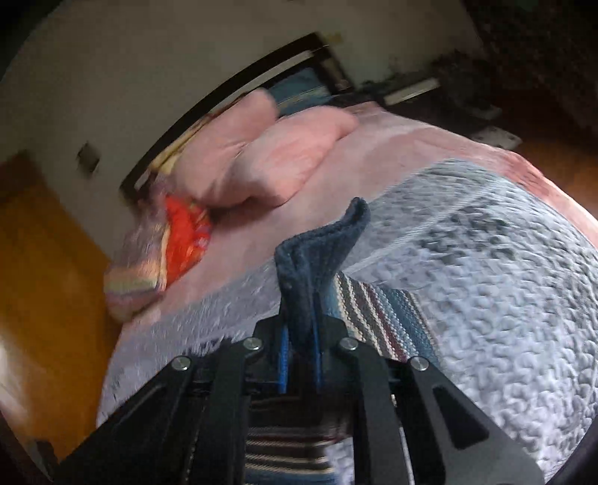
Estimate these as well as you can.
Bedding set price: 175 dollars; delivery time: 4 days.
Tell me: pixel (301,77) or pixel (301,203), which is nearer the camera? pixel (301,203)
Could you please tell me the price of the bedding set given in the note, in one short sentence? The bedding set costs 175 dollars.
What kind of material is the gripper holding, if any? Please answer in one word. Fabric
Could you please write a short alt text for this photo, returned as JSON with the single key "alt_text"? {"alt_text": "A robot gripper holds a striped knitted item above a bed with pink pillows and a grey textured cover."}
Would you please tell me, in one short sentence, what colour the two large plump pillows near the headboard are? The two large pillows are pink.
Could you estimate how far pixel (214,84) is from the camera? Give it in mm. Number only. 1167
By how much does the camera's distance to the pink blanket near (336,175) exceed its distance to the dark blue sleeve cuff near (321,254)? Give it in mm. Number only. 514
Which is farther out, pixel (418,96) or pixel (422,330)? pixel (418,96)
